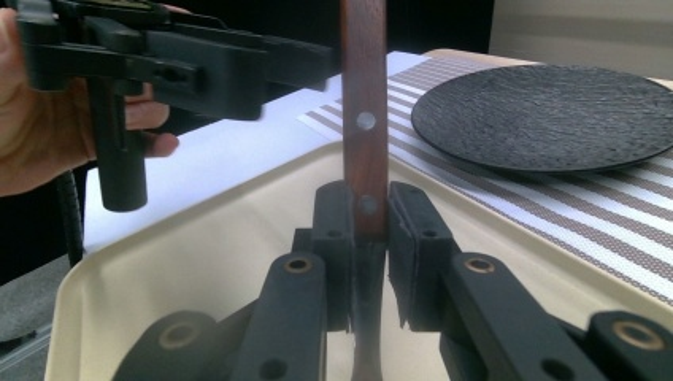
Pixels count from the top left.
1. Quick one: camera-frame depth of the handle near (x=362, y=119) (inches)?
About 3.6in from the camera.
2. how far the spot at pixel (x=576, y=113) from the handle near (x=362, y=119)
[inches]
My estimate is 11.8in.
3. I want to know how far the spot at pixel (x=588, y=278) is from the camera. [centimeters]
About 17.6cm from the camera.
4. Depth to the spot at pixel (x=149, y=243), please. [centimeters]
Approximately 27.6cm.
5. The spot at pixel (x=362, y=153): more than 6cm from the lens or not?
yes
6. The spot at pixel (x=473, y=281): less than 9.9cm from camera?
yes
